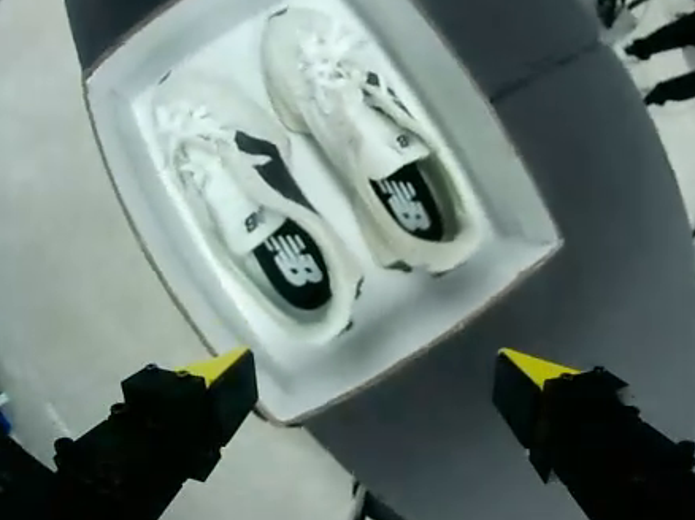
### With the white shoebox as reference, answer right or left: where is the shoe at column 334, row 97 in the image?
right

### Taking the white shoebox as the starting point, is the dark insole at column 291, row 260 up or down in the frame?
down

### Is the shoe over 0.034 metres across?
yes

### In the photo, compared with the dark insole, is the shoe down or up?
up

